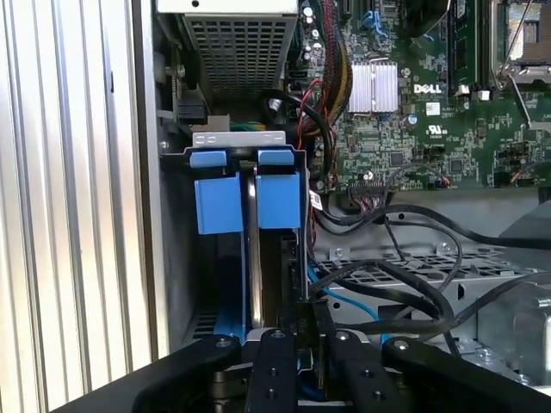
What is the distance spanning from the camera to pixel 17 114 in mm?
297

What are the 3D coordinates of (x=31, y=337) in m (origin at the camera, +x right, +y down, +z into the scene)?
(-0.227, 0.120, 0.309)

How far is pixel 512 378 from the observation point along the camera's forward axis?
0.194 meters

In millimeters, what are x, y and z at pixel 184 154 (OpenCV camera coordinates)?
(-44, -25, 159)

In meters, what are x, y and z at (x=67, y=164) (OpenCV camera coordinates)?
(-0.191, -0.040, 0.305)

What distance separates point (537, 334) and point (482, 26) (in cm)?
25.1

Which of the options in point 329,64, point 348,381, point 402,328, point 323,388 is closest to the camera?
point 348,381

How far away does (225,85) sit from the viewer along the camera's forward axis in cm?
24.6

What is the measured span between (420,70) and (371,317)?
225 millimetres

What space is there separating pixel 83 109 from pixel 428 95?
1.034 ft

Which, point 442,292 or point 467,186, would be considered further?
point 467,186

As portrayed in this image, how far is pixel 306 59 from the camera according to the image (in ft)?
0.955

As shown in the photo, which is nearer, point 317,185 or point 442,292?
point 442,292

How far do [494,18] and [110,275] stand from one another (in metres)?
0.428

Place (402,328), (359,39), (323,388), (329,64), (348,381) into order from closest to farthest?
(348,381) < (323,388) < (402,328) < (329,64) < (359,39)

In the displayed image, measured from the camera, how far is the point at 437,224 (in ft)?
1.071

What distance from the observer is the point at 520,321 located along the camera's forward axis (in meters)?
0.195

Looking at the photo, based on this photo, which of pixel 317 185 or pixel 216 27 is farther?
pixel 317 185

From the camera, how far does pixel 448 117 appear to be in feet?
1.015

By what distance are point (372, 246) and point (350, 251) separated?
2.2 cm

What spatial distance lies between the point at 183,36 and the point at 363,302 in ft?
0.616

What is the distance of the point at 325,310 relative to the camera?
134 mm

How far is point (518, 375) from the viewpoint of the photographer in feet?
0.642
